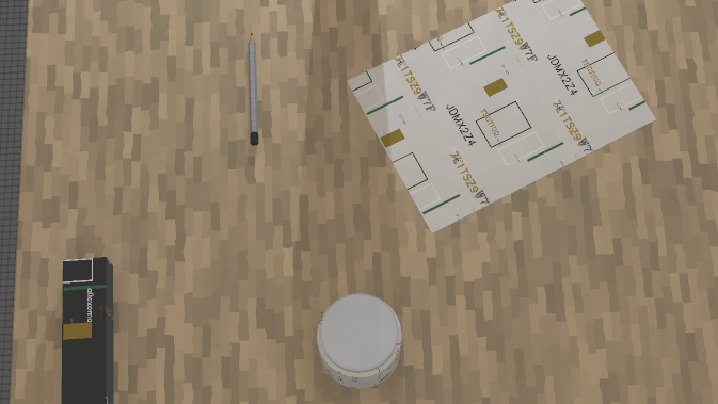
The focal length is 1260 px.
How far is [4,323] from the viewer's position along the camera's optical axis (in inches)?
81.09

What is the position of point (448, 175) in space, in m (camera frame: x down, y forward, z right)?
(-0.030, 1.436, 0.102)

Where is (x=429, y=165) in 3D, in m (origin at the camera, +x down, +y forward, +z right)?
(-0.042, 1.440, 0.081)

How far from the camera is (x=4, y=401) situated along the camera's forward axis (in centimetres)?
202.2

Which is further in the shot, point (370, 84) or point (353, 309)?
point (370, 84)

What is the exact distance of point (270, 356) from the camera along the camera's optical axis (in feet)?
4.515

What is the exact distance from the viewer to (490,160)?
1.440 meters

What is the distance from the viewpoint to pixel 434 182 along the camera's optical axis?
143.3 centimetres

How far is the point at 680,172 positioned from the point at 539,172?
6.38 inches

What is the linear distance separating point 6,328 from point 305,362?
854 millimetres

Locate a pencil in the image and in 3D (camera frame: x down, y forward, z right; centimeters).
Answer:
(253, 92), at (-12.7, 146.0, -12.2)

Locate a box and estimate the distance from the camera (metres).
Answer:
(88,351), 1.341 metres

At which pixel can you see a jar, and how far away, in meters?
[360,340], 1.280 meters

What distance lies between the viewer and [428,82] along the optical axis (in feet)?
4.825

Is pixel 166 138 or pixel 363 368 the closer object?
pixel 363 368

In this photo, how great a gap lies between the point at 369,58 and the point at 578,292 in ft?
1.204

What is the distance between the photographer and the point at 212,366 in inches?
54.09

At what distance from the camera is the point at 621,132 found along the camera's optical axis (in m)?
1.448

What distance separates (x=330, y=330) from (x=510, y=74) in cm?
39.8
